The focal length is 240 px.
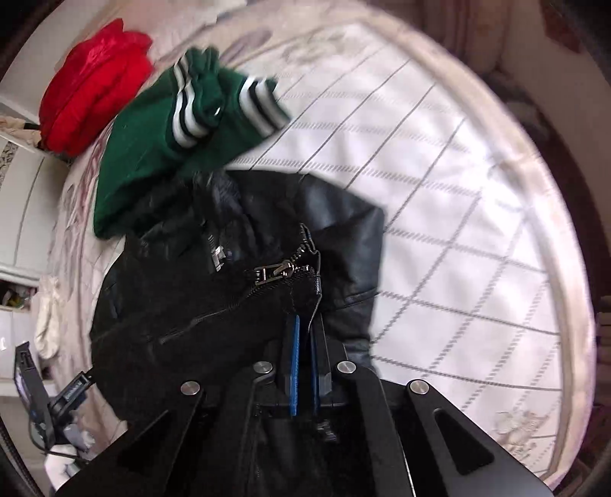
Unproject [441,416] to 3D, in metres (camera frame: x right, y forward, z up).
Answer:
(0.039, 0.047, -0.045)

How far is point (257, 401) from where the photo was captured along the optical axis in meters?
0.057

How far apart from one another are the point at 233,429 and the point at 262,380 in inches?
0.82

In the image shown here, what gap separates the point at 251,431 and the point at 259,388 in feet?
0.055

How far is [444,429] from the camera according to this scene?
1.71 inches

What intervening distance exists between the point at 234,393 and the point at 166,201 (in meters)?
0.209

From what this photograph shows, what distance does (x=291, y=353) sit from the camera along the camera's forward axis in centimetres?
7.8

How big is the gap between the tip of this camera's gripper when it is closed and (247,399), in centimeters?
7.6

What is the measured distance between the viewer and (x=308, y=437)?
0.084 meters

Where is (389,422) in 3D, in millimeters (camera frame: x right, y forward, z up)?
(22, 46, -41)

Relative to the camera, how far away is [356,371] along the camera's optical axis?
0.225 feet

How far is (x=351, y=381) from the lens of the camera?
0.209ft

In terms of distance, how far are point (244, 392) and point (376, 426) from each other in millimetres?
37

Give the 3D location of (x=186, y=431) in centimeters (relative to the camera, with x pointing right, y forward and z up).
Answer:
(-3.0, 4.2, -4.4)

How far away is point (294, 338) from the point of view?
0.284 feet

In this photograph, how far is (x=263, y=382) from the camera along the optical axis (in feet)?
0.213

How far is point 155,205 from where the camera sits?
0.662ft

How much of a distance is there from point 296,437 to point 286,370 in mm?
48

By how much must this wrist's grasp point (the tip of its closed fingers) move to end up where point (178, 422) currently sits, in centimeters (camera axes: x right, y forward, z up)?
(-3.4, -8.5, -0.6)
